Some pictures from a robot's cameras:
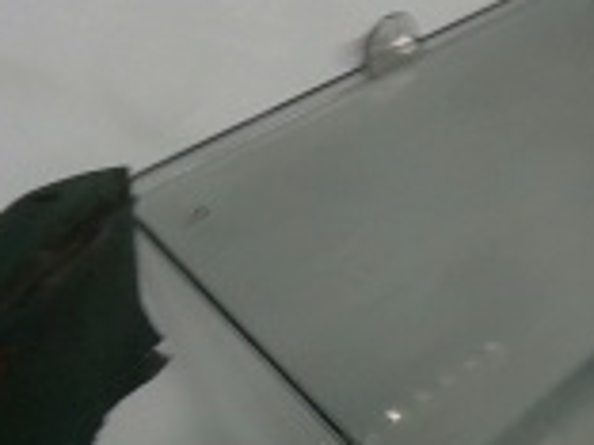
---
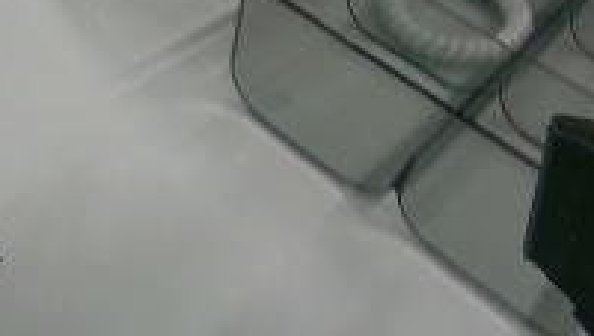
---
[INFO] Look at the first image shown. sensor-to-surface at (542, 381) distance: 19.1 cm
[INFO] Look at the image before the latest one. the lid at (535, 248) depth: 21.1 cm
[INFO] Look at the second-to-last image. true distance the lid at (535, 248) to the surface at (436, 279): 3.0 cm
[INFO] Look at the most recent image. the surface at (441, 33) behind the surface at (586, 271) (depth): 15.1 cm
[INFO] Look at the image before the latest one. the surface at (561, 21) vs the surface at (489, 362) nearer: The surface at (489, 362)
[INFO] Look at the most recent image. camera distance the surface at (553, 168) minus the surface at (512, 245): -6.9 cm
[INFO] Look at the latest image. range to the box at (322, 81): 17.0 cm
